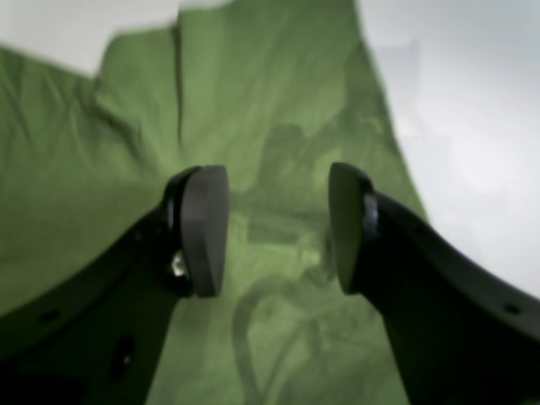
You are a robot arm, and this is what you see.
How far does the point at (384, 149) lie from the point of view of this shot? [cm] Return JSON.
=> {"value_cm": 18.4}
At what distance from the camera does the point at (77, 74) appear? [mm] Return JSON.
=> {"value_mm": 204}
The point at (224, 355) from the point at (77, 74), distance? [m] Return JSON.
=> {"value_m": 0.206}
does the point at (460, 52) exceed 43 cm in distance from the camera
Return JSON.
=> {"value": false}
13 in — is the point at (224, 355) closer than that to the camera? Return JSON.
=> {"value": true}
